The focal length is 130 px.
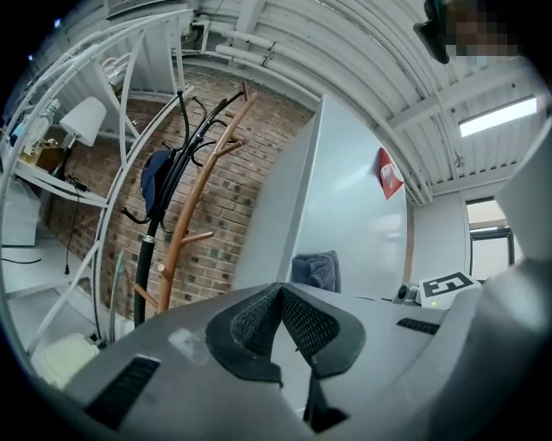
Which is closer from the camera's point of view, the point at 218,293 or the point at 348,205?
the point at 348,205

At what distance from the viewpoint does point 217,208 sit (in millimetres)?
708

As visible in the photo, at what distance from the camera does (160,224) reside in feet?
1.281

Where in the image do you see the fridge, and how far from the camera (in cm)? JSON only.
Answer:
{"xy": [354, 215], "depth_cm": 23.8}

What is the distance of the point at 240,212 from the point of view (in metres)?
0.756

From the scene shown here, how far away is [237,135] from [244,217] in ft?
1.892

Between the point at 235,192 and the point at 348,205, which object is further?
the point at 235,192

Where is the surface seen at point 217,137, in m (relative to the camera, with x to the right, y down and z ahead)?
(-0.405, -0.556, 0.741)

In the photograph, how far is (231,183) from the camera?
0.751 m

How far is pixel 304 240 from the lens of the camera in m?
0.186

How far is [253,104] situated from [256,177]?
69.4 cm

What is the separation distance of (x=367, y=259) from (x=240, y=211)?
0.675 m

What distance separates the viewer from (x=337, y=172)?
232 millimetres

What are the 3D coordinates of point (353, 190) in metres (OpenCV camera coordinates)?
(0.153, -0.062, 0.245)

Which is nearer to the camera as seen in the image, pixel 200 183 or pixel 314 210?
pixel 314 210

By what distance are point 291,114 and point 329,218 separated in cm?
125.2

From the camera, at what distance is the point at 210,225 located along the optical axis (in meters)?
0.682

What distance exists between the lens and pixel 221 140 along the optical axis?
0.377m
